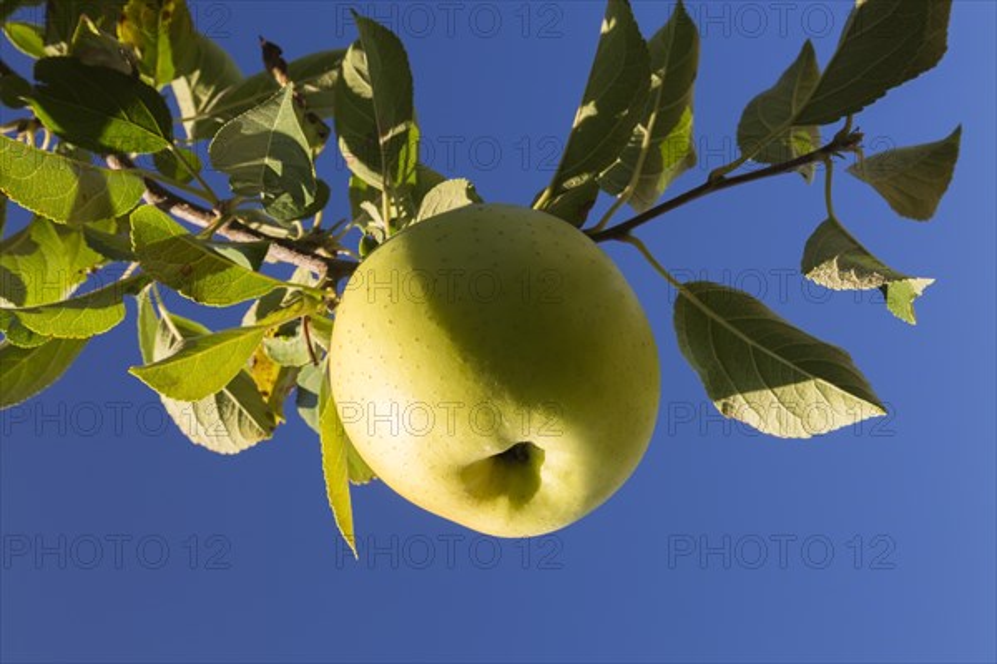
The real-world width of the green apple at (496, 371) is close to 7.6cm.
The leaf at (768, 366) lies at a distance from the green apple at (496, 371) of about 8.3cm.
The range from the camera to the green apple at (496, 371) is 31.2cm.
